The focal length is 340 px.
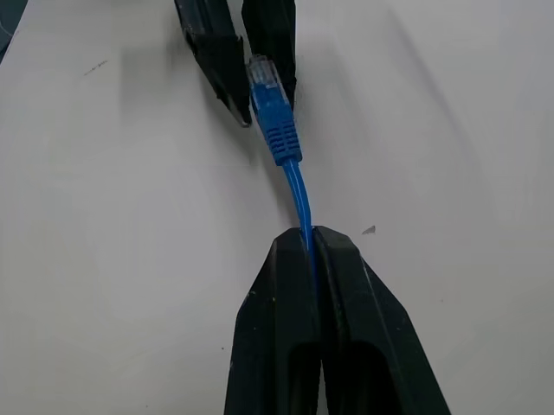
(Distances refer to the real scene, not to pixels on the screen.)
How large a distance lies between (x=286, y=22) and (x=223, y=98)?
42mm

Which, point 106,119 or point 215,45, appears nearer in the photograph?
point 215,45

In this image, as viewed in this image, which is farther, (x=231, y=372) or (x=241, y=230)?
(x=241, y=230)

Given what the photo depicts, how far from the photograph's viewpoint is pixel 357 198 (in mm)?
138

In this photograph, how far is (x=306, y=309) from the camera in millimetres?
63

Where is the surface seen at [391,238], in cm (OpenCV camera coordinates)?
(4.6, 1.2, 13.1)

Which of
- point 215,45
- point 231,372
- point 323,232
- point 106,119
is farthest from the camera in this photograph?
point 106,119

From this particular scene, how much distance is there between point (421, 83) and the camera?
17.6 cm

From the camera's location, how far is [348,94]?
168mm

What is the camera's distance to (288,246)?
0.265 ft

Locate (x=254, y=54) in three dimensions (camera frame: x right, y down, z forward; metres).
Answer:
(-0.008, -0.066, 0.145)

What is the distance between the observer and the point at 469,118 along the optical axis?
0.167 m

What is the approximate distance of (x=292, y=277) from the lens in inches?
2.75

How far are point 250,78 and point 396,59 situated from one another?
9.5cm

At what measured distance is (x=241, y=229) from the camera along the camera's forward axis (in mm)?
133

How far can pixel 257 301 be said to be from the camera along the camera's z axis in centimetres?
6.9

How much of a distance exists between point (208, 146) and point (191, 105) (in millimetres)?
28

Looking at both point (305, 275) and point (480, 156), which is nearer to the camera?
point (305, 275)

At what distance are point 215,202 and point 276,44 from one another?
2.77 inches

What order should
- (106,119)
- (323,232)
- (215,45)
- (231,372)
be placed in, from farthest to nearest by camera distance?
(106,119) > (215,45) > (323,232) > (231,372)

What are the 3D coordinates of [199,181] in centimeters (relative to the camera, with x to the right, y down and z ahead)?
(-3.1, -1.1, 14.4)

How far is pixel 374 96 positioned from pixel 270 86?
6.3 cm

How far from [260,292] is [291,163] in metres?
0.059
